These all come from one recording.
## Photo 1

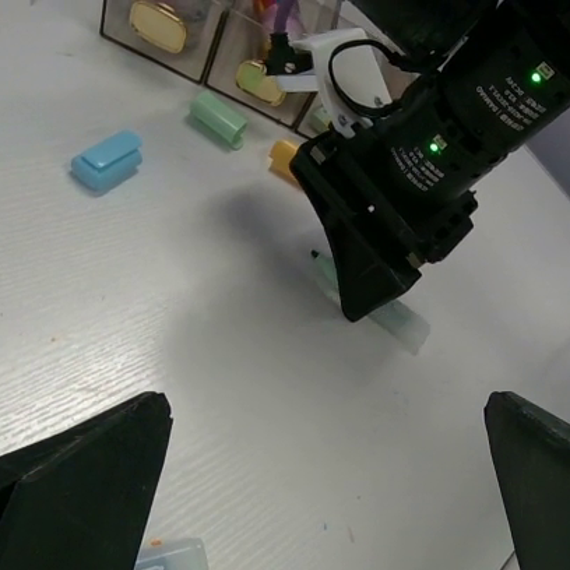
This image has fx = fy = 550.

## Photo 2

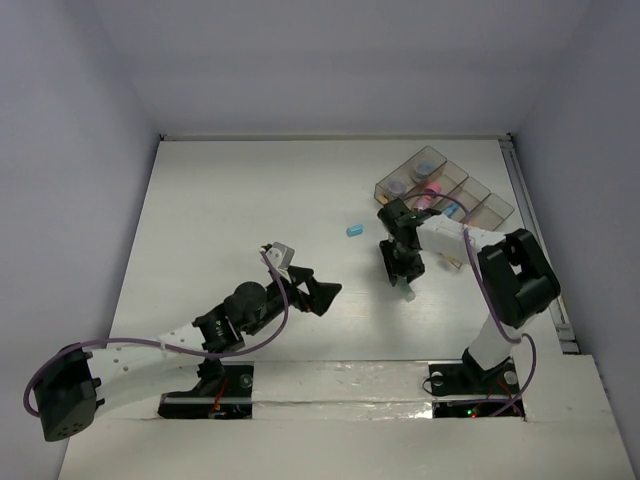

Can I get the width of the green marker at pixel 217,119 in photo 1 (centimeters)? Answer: 2.4
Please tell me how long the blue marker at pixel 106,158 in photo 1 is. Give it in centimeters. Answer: 4.5
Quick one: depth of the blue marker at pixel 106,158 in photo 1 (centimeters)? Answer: 32.5
